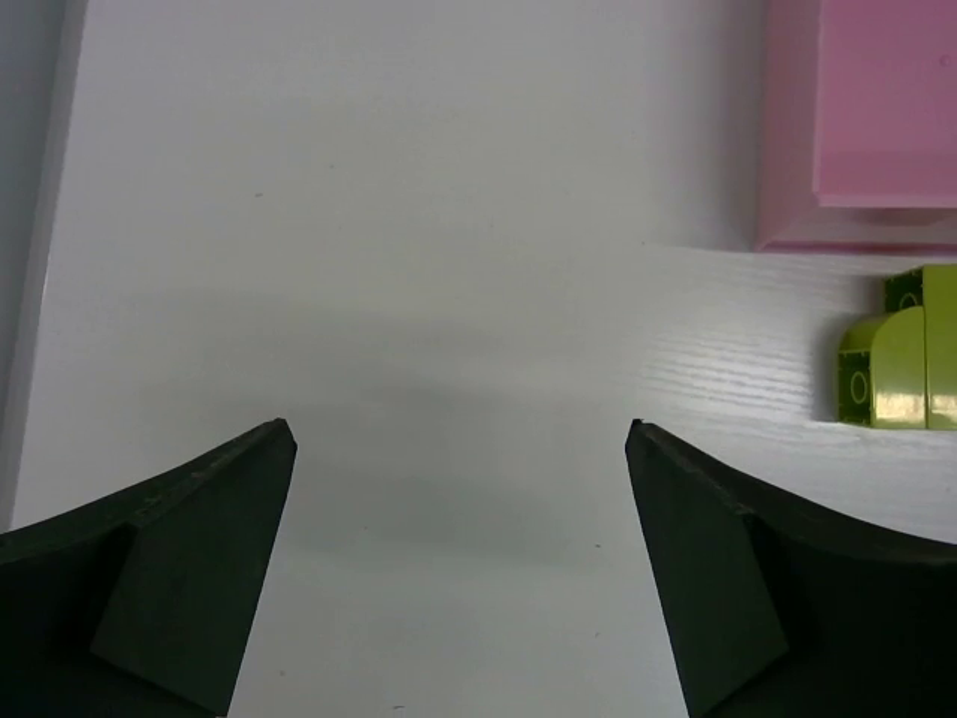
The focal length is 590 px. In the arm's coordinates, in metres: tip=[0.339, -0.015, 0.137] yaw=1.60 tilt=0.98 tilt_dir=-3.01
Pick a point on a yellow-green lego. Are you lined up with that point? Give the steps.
Yellow-green lego: at (899, 355)
Where the gripper would land if it went straight down: (511, 426)
Error right in the picture ≈ 0.155 m
Error up in the picture ≈ 0.025 m
Picture right, in the arm's axes = (cos(yaw), sin(yaw)) = (cos(1.60), sin(1.60)) = (-0.029, 1.000)
Picture up, in the arm's axes = (-sin(yaw), cos(yaw)) = (-1.000, -0.029)
Move = error right × picture right + error up × picture up = 0.155 × (-0.029, 1.000) + 0.025 × (-1.000, -0.029) = (-0.029, 0.154) m
Target = tip + move = (0.339, -0.015) + (-0.029, 0.154) = (0.310, 0.139) m
Distance to move = √((-0.029)² + 0.154²) = 0.157 m
Lined up (within 0.02 m)? 0.157 ≥ 0.02, so no
